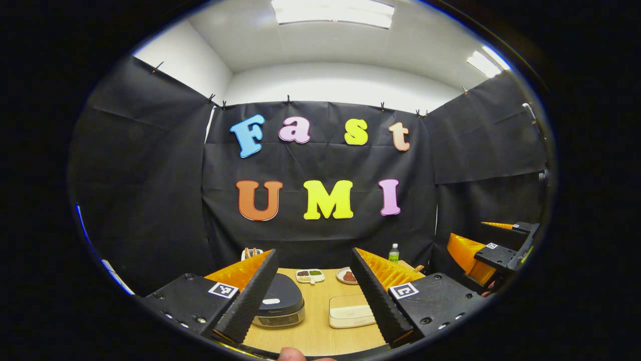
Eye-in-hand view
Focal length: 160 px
The z-distance from the camera to point (357,101) is 118.4 centimeters.
Measured from the camera, the farther of point (418,80) and point (239,167) is point (418,80).
Checking point (338,171) against point (230,275), the farther from the camera turns out to be point (338,171).
From the lens, point (252,240) is about 94.7 centimeters away.
The distance of point (411,214) from point (357,101) is about 111.6 centimeters.
Measured from the camera, point (411,214) is 97.8 centimeters away.
Point (252,240) and point (418,80) are 244.5 centimeters apart.
